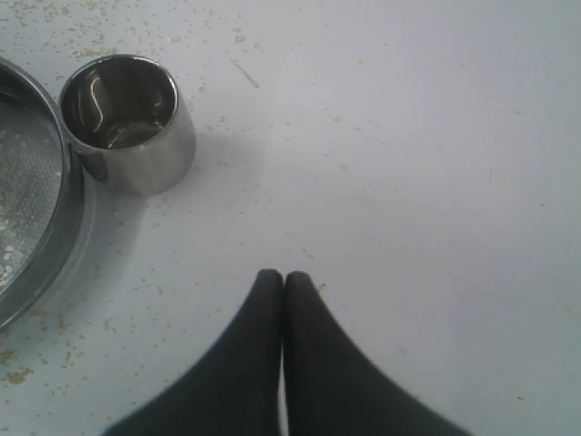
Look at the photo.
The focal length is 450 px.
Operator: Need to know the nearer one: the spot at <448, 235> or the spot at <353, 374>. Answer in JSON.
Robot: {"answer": "spot at <353, 374>"}
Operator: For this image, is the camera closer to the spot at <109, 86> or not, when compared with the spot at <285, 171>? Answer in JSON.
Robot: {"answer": true}
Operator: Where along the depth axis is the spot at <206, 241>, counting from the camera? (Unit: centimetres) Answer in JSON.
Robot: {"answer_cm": 32.3}
